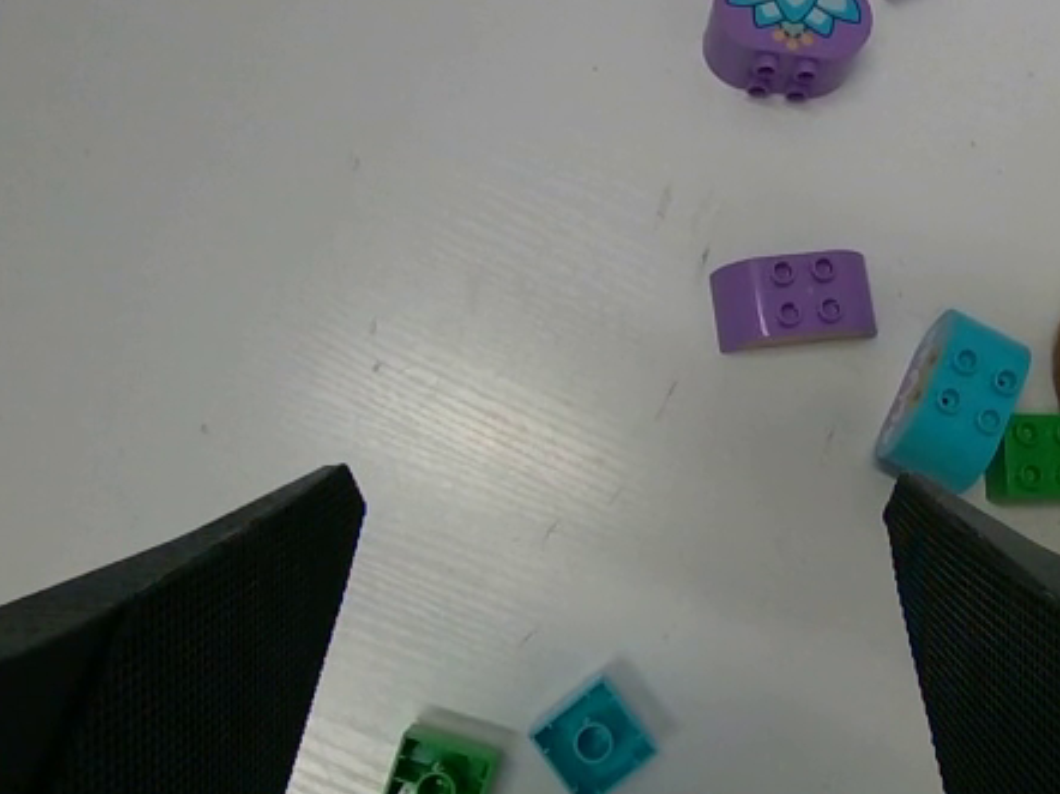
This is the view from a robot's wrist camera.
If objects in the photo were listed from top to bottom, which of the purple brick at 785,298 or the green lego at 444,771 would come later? The green lego
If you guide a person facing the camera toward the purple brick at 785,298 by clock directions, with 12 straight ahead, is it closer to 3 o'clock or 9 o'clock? 9 o'clock
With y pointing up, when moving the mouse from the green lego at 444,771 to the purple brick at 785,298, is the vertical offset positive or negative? Positive
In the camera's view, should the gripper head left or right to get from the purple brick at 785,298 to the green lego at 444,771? Left
